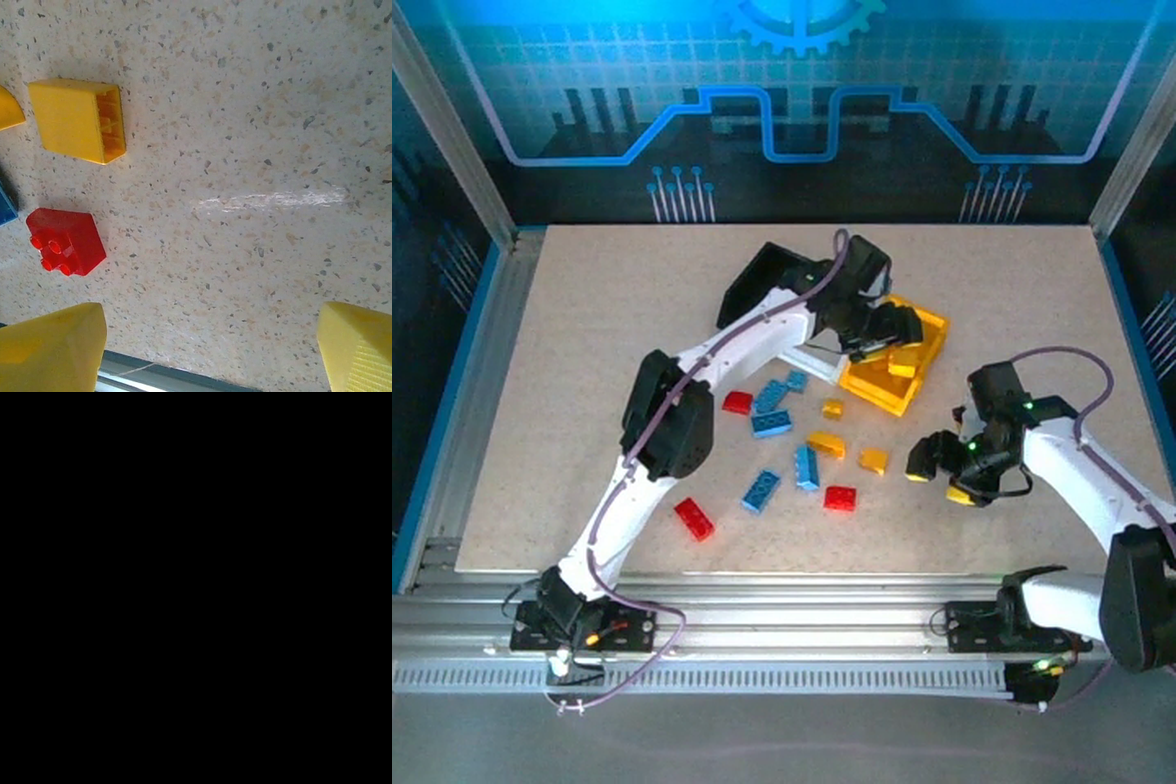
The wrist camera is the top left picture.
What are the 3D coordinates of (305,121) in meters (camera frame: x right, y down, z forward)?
(0.038, -0.025, 0.109)

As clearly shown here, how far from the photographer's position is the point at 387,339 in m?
0.07

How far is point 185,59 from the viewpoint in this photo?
4.68 inches

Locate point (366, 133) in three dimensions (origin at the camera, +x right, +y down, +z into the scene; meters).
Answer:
(0.055, -0.020, 0.101)

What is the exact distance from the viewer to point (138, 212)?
0.551 feet

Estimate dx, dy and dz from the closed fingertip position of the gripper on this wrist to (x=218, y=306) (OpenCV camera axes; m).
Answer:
(0.008, 0.025, 0.080)

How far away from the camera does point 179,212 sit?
15.5 cm

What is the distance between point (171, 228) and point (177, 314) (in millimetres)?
63

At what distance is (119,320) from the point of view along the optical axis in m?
0.23

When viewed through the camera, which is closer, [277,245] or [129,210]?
[277,245]

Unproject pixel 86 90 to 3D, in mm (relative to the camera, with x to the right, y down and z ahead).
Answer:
(-44, -42, 129)

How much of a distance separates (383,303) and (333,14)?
4.27 inches

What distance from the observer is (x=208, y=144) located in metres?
0.13

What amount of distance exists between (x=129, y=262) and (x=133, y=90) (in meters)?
0.10

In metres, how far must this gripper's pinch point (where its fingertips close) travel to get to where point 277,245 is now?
0.06

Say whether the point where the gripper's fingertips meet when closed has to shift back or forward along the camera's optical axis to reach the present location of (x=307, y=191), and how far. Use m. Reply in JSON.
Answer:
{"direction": "forward", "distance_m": 0.027}

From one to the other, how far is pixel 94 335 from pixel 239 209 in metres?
0.08

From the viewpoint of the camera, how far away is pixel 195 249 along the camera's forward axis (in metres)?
0.16

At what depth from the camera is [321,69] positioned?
0.326 feet

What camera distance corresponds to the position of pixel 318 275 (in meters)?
0.13

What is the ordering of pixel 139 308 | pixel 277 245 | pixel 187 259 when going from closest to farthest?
pixel 277 245
pixel 187 259
pixel 139 308

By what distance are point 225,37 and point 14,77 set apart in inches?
4.62

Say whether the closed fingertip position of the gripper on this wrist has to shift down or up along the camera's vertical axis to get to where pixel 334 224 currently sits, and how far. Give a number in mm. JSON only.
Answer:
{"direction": "up", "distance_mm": 25}

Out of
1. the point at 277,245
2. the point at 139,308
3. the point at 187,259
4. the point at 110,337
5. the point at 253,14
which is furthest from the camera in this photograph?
the point at 110,337

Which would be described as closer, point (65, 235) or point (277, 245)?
point (277, 245)

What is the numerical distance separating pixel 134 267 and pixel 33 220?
67 millimetres

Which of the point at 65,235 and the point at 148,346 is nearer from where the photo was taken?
the point at 65,235
